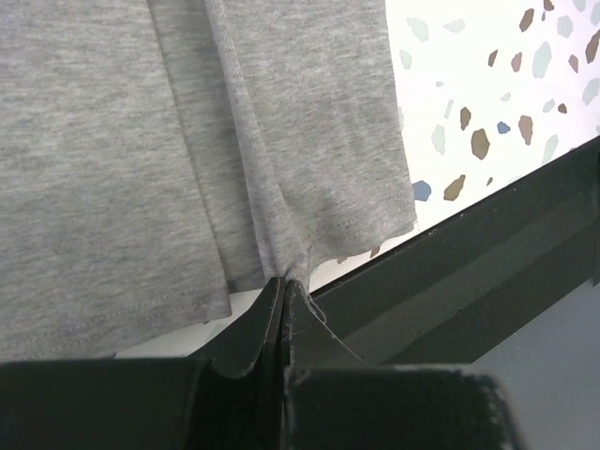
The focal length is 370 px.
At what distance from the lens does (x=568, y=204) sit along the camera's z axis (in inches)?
10.41

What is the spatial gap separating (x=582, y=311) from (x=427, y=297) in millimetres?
183

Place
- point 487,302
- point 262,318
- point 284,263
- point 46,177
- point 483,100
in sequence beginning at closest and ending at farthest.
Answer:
point 262,318
point 46,177
point 284,263
point 483,100
point 487,302

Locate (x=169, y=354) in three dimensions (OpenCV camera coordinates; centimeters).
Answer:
(-6.3, 5.9, 16.8)

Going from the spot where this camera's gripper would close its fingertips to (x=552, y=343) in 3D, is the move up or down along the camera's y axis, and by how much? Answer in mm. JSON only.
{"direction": "down", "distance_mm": 72}

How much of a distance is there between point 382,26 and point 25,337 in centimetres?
20.0

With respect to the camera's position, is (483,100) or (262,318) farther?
(483,100)

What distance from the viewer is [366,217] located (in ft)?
0.609

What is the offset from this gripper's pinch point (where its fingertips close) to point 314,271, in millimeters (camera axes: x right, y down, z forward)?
(13, -2, 41)

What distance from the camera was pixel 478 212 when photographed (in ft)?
0.748

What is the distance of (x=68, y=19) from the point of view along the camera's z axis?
122 millimetres

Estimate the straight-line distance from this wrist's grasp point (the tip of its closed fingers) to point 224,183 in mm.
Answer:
52

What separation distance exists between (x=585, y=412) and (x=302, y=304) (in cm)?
40.5

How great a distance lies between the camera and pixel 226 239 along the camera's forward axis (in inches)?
6.40

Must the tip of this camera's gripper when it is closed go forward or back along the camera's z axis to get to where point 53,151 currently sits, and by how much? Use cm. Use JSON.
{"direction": "back", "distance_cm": 1.9}

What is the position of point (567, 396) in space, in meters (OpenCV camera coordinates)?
(0.243, 0.156, 0.336)

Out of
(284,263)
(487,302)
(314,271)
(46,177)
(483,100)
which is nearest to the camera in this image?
(46,177)

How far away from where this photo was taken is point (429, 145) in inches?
7.93

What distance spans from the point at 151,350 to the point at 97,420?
0.149m

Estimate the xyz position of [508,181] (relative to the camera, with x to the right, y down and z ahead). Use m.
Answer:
(0.131, -0.030, 0.235)

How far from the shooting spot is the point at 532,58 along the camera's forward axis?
0.715ft

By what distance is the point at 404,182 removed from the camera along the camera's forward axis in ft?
0.642

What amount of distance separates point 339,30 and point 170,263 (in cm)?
12.6

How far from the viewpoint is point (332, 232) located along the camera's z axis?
7.14 inches

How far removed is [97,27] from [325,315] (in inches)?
6.30

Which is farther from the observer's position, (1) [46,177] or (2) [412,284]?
(2) [412,284]

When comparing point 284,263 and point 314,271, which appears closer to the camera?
point 284,263
